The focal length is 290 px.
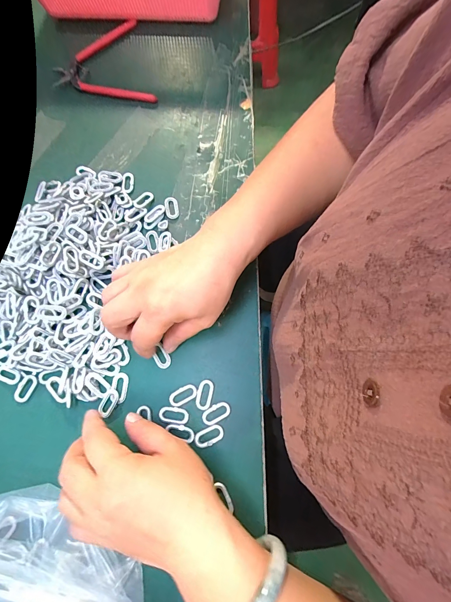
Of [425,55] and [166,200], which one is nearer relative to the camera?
[425,55]

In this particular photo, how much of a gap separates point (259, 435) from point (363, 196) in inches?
8.12

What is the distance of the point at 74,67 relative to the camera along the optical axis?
1.227 ft

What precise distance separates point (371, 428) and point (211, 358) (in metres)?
0.159

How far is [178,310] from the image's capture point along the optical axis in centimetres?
21.7

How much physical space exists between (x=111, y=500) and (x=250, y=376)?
141mm

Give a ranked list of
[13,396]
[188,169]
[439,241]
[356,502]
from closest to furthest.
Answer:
[439,241]
[356,502]
[13,396]
[188,169]

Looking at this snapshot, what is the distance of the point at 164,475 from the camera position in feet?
0.626

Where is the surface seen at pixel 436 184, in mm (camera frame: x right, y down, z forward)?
(97, -54, 134)

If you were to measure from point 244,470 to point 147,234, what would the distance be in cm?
24.9

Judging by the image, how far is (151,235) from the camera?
315 millimetres

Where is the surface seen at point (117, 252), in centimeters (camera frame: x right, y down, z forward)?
(-11.0, -4.9, 29.7)

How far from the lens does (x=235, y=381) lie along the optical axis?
0.888 ft

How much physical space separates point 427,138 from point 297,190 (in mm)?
109

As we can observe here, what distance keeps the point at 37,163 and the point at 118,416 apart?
0.309 metres

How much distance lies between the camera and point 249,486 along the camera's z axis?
0.808ft

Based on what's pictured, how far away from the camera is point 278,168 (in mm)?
249

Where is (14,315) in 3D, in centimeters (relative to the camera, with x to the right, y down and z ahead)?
(-20.1, 1.4, 27.7)

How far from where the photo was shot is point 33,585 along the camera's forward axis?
0.196 m

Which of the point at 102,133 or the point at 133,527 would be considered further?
the point at 102,133

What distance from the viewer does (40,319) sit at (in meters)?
0.275

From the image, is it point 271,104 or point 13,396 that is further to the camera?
point 271,104

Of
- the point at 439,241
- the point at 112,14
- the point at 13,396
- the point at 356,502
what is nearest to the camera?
the point at 439,241
